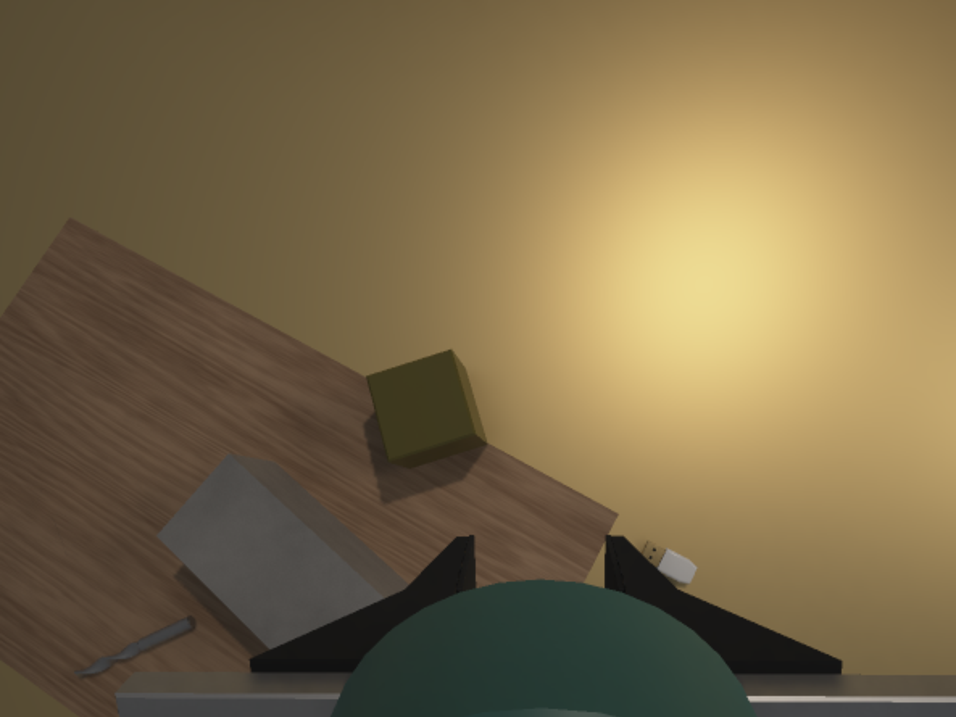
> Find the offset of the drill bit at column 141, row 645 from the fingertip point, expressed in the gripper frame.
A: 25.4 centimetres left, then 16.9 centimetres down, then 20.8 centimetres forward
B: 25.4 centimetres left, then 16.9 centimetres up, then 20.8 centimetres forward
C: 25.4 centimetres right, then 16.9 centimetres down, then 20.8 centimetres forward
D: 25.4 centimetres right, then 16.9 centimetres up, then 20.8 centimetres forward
A
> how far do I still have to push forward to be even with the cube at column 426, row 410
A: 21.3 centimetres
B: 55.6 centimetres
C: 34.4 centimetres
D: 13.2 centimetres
A
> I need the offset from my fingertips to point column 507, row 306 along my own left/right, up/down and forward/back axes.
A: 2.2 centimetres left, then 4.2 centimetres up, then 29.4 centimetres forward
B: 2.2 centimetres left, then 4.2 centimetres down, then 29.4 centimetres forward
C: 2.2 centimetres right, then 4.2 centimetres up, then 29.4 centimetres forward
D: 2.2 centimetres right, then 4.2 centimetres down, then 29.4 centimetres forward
A
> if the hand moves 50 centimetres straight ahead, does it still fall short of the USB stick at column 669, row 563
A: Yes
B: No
B
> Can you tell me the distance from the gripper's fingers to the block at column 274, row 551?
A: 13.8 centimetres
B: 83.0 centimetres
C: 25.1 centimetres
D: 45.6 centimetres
C
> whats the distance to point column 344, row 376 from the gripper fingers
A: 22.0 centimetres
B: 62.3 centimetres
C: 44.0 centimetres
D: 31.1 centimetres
D
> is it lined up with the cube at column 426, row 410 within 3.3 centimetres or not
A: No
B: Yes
A
